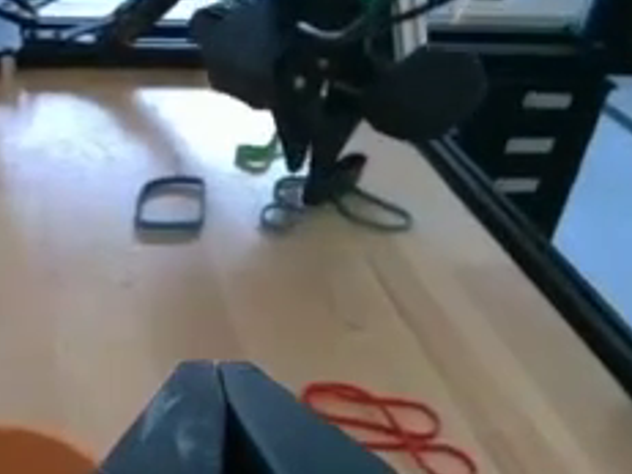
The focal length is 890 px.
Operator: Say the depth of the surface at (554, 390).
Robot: 46.8 cm
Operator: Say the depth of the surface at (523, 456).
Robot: 42.2 cm
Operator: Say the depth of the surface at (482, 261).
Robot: 56.1 cm
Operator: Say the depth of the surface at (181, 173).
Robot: 59.3 cm
